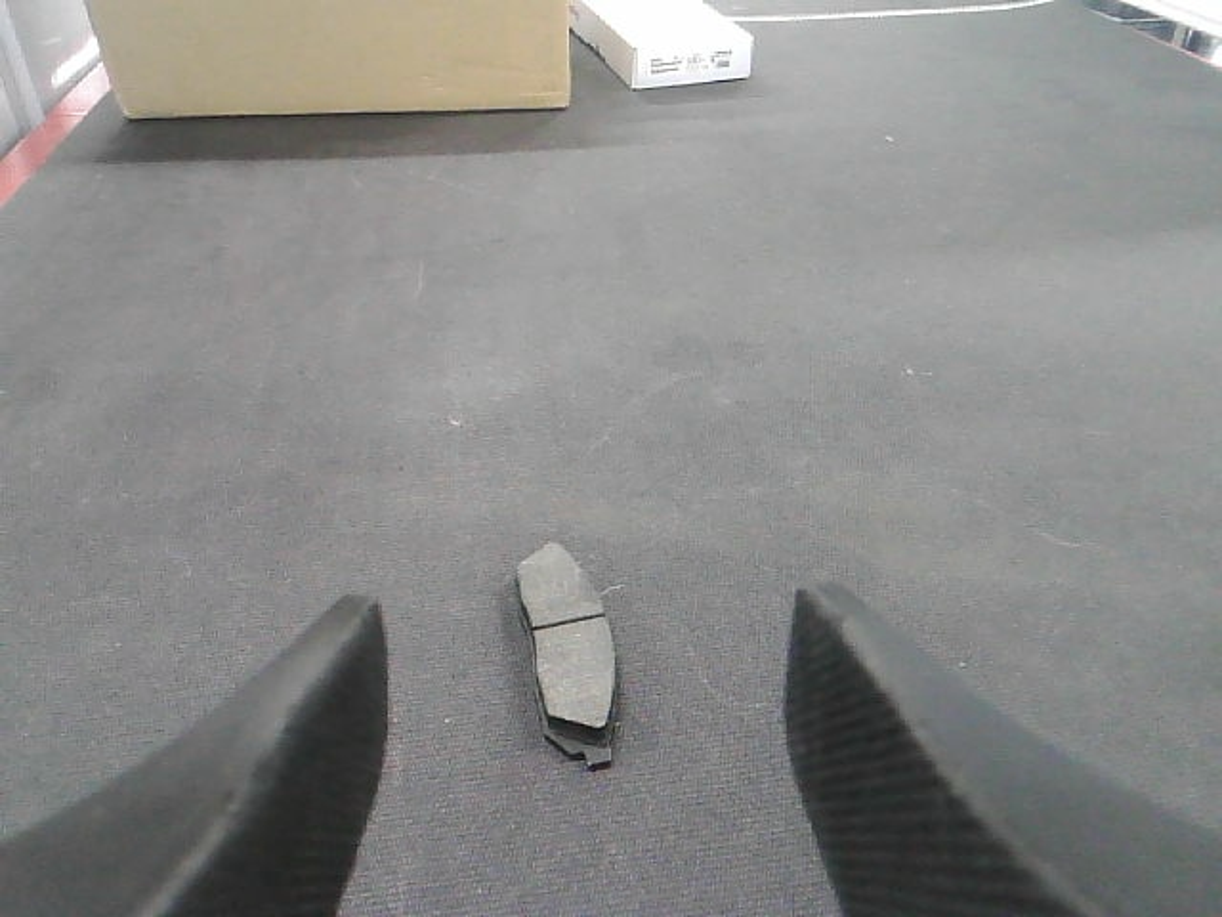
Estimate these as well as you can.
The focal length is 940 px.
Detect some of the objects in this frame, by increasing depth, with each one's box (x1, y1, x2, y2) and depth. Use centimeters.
1. dark gray metal block: [517, 543, 617, 768], 39.2 cm
2. cardboard box: [88, 0, 569, 118], 91.7 cm
3. white box: [569, 0, 754, 90], 102.3 cm

